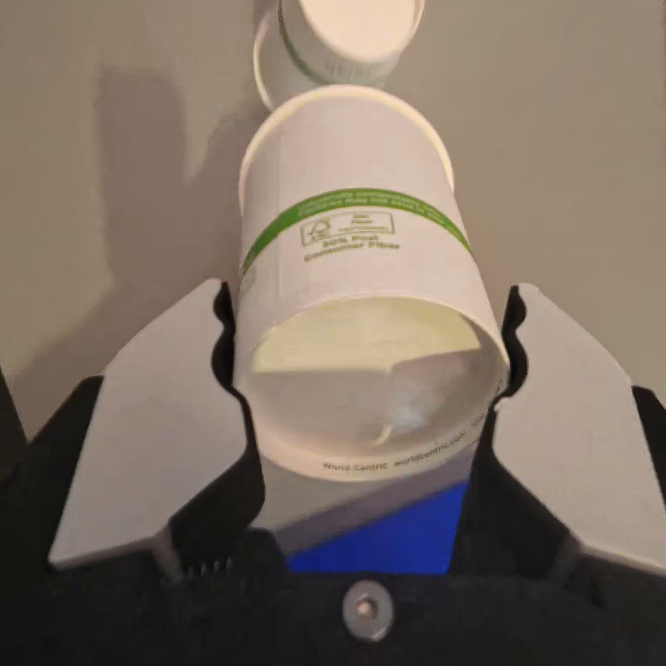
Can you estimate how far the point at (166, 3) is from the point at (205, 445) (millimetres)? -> They're about 310 millimetres apart.
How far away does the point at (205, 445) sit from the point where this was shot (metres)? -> Approximately 0.076 metres.
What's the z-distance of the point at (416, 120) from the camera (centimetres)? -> That's 14.7 centimetres.
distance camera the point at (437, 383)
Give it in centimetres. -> 9.5 centimetres or so.
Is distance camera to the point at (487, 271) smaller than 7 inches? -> Nope
